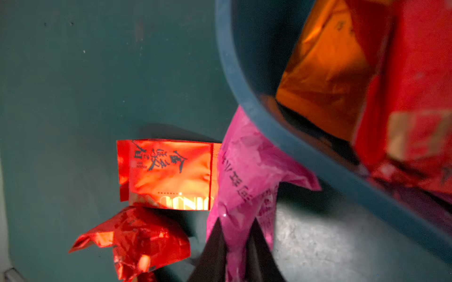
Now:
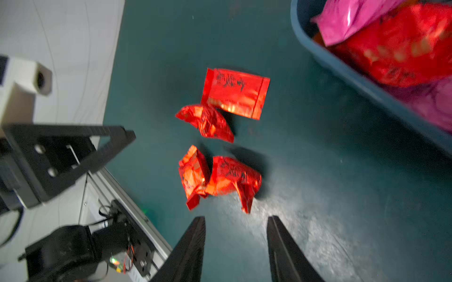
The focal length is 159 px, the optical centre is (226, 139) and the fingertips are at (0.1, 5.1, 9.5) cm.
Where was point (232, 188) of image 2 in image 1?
out of view
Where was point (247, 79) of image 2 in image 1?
[186, 150]
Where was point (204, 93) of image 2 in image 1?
[122, 181]
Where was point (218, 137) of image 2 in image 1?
[157, 266]
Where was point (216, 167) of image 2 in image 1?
out of view
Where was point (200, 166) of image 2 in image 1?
out of view
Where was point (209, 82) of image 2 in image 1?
[125, 163]
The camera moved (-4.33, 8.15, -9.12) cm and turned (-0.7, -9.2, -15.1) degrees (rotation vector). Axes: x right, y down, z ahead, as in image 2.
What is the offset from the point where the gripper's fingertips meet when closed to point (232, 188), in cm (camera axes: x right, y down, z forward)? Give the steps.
Same point in image 1: out of view, so can't triangulate
Depth by eye: about 19.7 cm
Right of the camera: about 0.7 cm
Down from the camera: about 5.7 cm
Offset = (right, down, depth) - fingertips = (0.7, 5.7, 19.7) - (0.1, 5.1, 9.5) = (0.6, 0.6, 10.2) cm
Between the fingers? no
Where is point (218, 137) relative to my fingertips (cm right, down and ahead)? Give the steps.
Same point in image 1: (157, 266)
Lens distortion: small
With the camera's turn undone = (157, 266) rotated by (0.7, 9.2, 15.1) degrees = (158, 237)
Shift in y = 237 - 137 = 100 px
Pixels from centre = 237 - 139 = 98 px
Depth = (focal length * move down - pixels from centre * move ahead) / shift = (159 * 8.15 - 98 * (-9.12)) / 100 = (1295.85 - (-893.76)) / 100 = 2189.61 / 100 = 21.9 cm
Right of the camera = (x - centre x) * depth / focal length = (218 - 226) * 21.9 / 159 = -1.1 cm
Down from the camera = (y - centre y) * depth / focal length = (137 - 139) * 21.9 / 159 = -0.3 cm
Offset = (right, down, depth) - fingertips = (-1.1, -0.3, 21.9) - (0.1, 5.1, 9.5) = (-1.2, -5.4, 12.4) cm
Between the fingers? no
